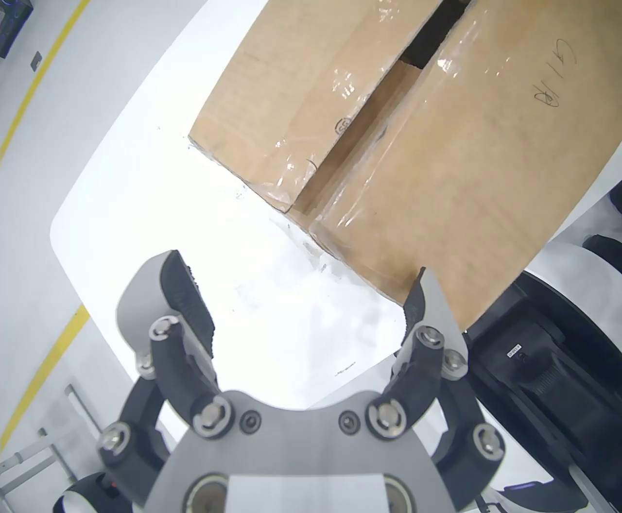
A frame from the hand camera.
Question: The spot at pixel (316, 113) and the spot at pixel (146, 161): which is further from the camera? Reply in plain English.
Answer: The spot at pixel (146, 161) is more distant.

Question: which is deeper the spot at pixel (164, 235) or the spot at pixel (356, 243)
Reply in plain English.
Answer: The spot at pixel (164, 235), I'd say.

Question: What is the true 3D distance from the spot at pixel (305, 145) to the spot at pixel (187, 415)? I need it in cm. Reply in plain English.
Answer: My estimate is 15.2 cm.

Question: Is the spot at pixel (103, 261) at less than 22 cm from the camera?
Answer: No

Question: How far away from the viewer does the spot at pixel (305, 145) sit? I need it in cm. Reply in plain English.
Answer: That's 15.2 cm.

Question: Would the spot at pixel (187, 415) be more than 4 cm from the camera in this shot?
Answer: Yes

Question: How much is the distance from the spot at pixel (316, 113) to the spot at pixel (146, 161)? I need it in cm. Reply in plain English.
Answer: Somewhere around 37.3 cm.

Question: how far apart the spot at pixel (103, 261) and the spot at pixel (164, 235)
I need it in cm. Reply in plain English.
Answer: About 15.8 cm, straight-line.

